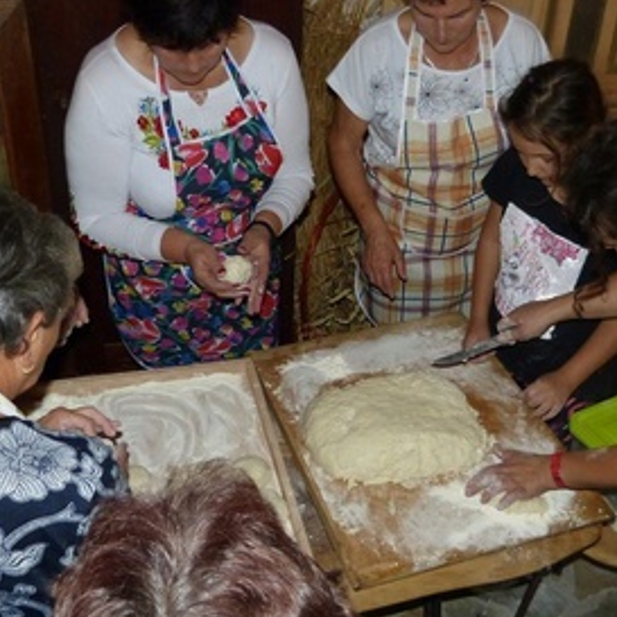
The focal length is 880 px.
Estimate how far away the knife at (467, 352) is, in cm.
246.3
